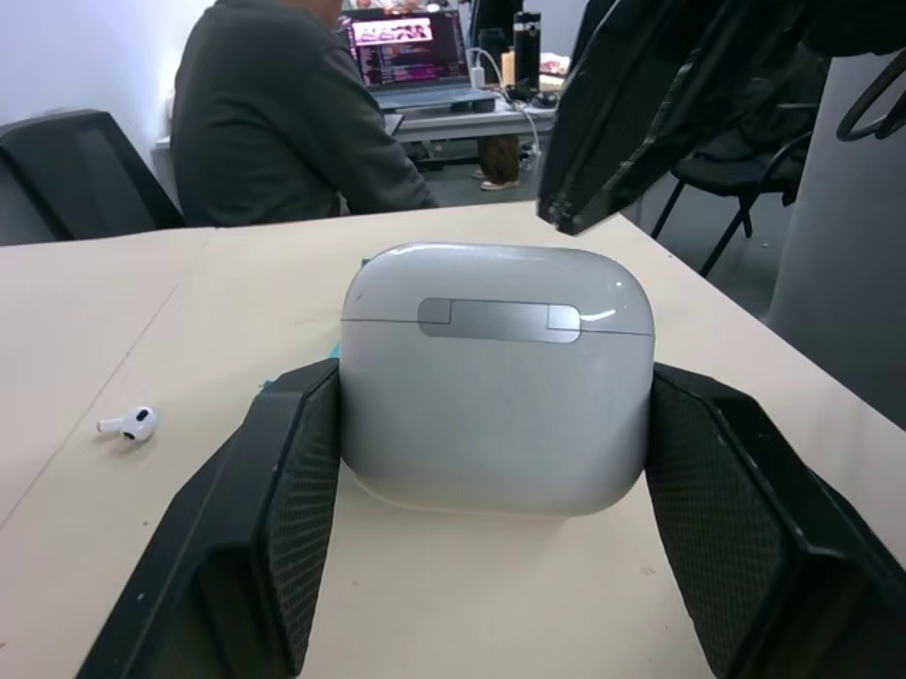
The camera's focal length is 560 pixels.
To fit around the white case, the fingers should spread 2 inches.
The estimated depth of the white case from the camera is 3 inches.
